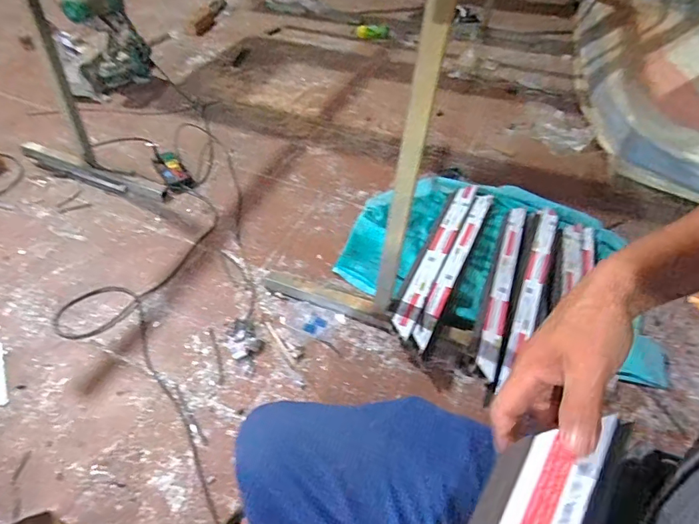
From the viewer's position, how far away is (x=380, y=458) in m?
0.449

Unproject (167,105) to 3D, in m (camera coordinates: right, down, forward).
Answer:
(-0.779, -0.670, 1.894)

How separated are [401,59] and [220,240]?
1.568 meters

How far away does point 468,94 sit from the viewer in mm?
2165

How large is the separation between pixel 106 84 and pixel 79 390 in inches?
57.68

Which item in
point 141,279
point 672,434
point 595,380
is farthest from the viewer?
point 141,279

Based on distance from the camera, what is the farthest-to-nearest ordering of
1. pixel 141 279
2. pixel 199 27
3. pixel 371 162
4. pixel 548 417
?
pixel 199 27 → pixel 371 162 → pixel 141 279 → pixel 548 417

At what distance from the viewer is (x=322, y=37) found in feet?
8.558

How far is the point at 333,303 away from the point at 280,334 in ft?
0.550

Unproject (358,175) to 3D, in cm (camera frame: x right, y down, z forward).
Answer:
(3.0, -31.1, 165.0)

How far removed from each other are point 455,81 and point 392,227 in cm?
152.5

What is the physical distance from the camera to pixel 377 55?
243.3cm

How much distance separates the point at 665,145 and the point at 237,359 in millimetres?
1405

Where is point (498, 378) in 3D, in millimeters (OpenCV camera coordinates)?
(321, 253, 1018)

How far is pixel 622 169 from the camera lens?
1595mm

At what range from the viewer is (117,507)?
0.847 metres

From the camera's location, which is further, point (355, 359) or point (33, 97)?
point (33, 97)

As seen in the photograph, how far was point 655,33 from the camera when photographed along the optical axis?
195.1 centimetres

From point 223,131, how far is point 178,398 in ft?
3.722

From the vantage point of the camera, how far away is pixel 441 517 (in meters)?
0.419

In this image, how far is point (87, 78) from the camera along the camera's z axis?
1866mm

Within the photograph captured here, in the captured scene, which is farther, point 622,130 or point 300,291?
point 622,130
